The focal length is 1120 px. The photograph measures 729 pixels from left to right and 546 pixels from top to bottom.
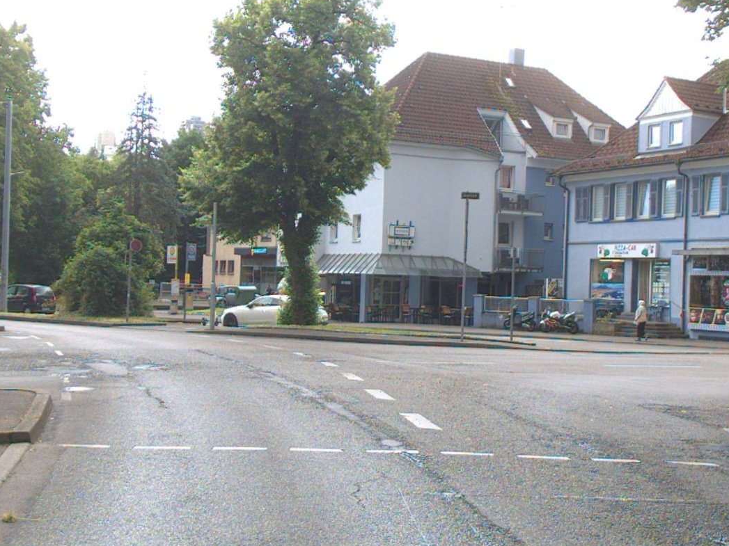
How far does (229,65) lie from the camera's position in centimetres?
3509

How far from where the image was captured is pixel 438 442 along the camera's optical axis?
10874 millimetres

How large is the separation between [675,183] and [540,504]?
4278cm

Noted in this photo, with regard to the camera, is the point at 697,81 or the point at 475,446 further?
the point at 697,81

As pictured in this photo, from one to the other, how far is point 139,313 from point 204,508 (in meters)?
38.3

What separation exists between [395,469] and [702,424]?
5.91m

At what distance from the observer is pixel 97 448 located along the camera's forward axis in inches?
399

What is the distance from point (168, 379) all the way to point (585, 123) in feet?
163

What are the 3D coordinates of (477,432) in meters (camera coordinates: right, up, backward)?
(1.20, -1.62, -11.94)

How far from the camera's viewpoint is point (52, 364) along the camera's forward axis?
2023 centimetres

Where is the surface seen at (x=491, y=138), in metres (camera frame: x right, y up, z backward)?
(6.70, 6.80, -59.45)

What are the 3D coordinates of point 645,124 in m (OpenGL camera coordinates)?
(12.68, 6.42, -50.64)

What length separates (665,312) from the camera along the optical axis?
48732 millimetres

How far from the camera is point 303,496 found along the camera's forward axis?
7951mm

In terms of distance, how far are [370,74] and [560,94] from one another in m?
33.5

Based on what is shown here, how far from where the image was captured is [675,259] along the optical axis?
158 feet

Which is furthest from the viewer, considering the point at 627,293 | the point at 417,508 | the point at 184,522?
the point at 627,293

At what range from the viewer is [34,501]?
767cm

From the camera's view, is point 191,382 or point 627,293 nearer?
point 191,382

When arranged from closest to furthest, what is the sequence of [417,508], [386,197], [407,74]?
1. [417,508]
2. [386,197]
3. [407,74]

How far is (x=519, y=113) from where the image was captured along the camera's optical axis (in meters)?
62.7

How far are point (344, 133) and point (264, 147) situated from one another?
4.67 metres

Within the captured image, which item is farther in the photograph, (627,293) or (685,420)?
(627,293)
